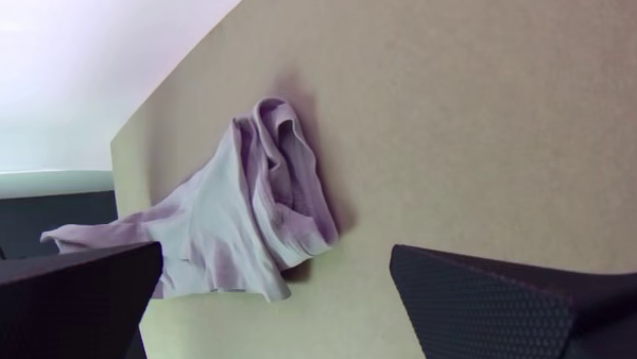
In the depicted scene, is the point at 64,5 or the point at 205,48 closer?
the point at 64,5

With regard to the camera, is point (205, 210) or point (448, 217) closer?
point (448, 217)

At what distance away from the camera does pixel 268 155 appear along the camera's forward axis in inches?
12.87

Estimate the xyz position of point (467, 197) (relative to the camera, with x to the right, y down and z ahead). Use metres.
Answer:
(0.101, 0.013, 0.233)

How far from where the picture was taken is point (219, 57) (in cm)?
43.0

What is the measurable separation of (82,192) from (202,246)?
1.565 metres

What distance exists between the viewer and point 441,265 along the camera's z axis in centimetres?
8.2

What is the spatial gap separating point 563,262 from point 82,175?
1.506 meters

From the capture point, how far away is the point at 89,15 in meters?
0.361

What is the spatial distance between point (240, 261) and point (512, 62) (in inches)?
13.35

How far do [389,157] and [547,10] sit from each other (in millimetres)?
159

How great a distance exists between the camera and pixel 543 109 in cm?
19.0

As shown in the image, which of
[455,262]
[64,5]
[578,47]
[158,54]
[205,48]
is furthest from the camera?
[158,54]

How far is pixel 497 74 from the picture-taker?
8.20 inches

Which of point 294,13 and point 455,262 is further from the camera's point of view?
point 294,13

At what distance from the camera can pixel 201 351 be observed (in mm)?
548

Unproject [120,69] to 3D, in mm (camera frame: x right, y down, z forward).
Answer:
(-325, -181, 520)

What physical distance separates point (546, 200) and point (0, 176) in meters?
1.473

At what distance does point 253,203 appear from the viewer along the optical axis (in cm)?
33.2

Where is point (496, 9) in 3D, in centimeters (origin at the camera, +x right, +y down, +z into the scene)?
(12.0, -10.9, 20.0)

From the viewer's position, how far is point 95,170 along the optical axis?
118.3cm

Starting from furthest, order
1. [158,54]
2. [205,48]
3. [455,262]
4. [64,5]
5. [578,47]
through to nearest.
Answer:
[158,54] → [205,48] → [64,5] → [578,47] → [455,262]

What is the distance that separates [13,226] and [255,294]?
1680 millimetres
